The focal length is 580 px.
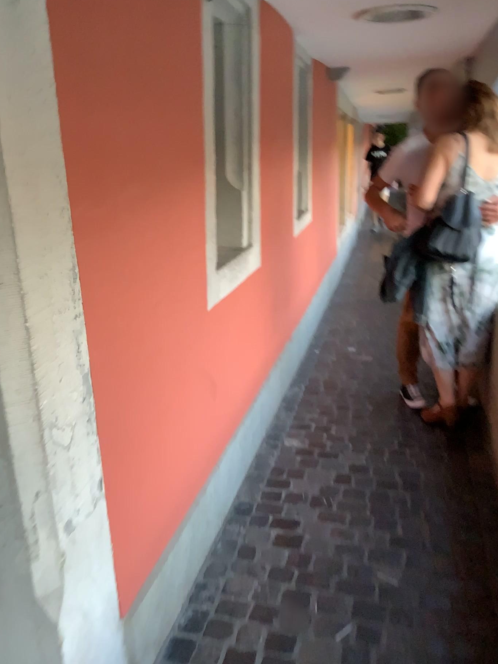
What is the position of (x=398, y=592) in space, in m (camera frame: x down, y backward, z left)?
(0.83, -1.89, -0.48)

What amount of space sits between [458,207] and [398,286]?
0.46m

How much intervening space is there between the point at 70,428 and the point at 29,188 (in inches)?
19.7

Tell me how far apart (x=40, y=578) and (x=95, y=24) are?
116cm

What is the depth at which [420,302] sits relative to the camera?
9.84 feet

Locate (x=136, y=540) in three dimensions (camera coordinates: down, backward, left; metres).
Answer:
(0.55, -1.54, 0.30)

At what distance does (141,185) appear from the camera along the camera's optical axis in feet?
4.87

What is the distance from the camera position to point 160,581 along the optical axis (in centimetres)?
174

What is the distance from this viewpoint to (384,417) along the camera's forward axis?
3.15 m

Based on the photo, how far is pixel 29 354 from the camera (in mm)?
1064

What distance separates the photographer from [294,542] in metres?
2.15

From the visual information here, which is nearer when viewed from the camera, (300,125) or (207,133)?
(207,133)

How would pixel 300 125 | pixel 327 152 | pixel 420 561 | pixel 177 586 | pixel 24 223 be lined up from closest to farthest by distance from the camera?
pixel 24 223
pixel 177 586
pixel 420 561
pixel 300 125
pixel 327 152

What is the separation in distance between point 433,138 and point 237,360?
1.39 metres

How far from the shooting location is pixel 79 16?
1.18 m

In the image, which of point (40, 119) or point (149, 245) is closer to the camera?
point (40, 119)

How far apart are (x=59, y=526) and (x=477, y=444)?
220cm

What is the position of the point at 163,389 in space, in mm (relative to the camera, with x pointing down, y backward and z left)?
(168, -1701, 248)

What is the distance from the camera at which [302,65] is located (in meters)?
3.98

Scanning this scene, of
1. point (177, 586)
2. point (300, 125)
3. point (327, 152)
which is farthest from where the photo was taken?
point (327, 152)

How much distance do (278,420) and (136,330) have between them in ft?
5.82

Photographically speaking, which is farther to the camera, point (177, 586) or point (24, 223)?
point (177, 586)

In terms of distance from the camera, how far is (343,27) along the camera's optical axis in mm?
3163
